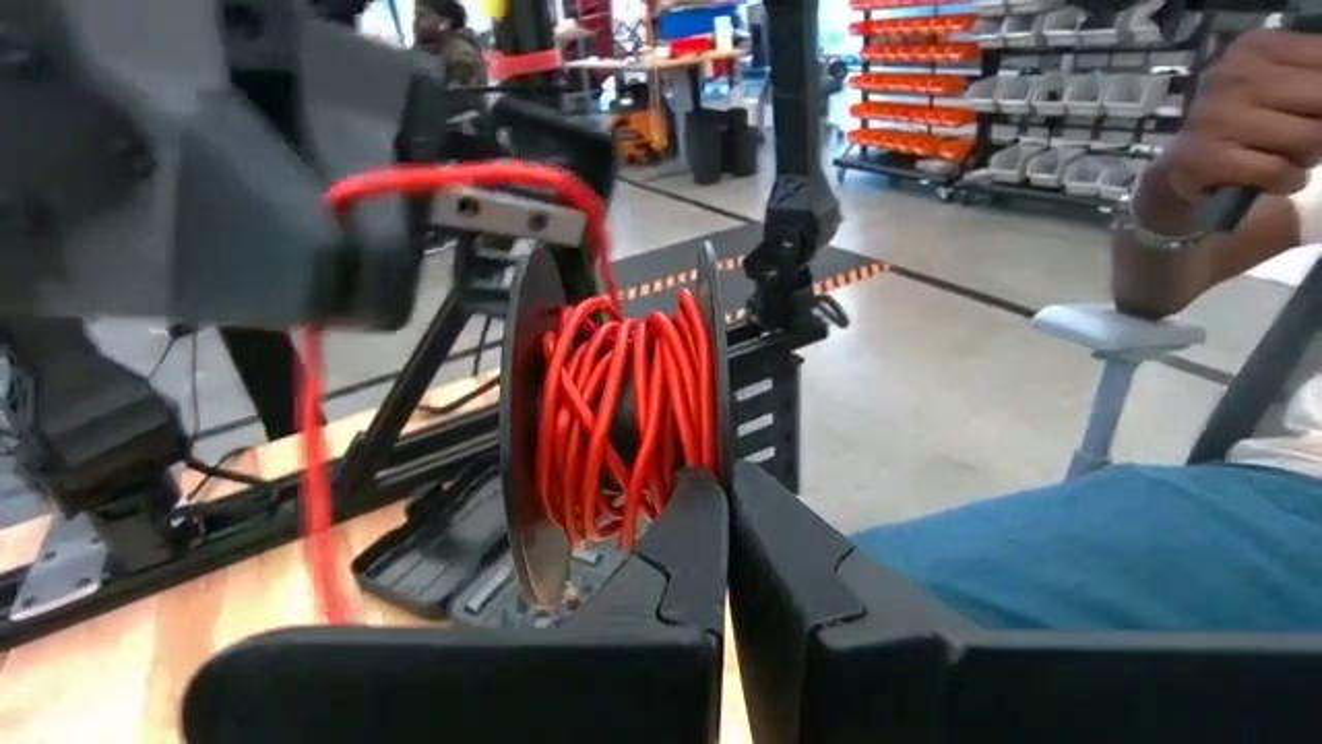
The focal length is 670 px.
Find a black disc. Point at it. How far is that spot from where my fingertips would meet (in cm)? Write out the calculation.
Where the fingertips would meet: pixel (728, 496), depth ≈ 11.0 cm
Black disc: pixel (540, 544), depth ≈ 12.1 cm
Forward = object depth - fingertip depth = 12.1 - 11.0 = 1.1 cm
Right of the fingertips ≈ -3.3 cm
Down from the fingertips ≈ 1.1 cm
Straight-line distance = √(forward² + right² + down²) = √(1.1² + (-3.3)² + 1.1²) = 3.6 cm
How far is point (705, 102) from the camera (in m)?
4.87
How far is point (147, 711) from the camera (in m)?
0.41
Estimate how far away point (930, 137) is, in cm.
379.8
